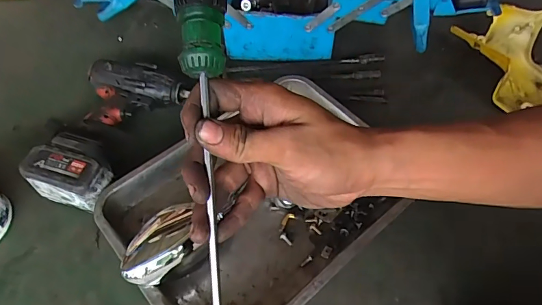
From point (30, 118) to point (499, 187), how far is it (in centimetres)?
70.9

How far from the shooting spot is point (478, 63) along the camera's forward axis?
71.7 cm

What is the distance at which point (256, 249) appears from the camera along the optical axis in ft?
1.806

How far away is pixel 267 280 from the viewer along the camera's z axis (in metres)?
0.524

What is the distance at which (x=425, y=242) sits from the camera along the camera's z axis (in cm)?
56.9

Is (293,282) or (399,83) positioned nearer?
(293,282)

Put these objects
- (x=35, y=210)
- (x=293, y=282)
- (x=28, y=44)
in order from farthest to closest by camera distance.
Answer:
(x=28, y=44), (x=35, y=210), (x=293, y=282)

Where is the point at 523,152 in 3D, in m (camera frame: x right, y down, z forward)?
(0.181, 0.000, 0.287)

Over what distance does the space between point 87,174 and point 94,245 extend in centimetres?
10.2

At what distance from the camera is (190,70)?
25.1 centimetres

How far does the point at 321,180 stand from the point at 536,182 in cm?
17.2

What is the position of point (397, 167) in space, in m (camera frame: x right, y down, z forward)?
(0.086, 0.010, 0.273)

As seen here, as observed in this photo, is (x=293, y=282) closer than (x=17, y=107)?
Yes

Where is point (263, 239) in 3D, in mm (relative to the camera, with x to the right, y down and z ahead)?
(-10, 121, 557)

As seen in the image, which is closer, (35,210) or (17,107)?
(35,210)

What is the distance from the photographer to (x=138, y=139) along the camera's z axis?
0.645m

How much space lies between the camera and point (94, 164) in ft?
1.789

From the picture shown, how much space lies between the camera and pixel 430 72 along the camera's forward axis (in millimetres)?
728

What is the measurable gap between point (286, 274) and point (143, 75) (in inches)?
15.43

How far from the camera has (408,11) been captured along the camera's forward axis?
2.155ft

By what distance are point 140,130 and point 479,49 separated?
0.612 m

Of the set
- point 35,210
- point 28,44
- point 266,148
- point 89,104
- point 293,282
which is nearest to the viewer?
point 266,148

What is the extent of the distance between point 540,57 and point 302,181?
0.722m
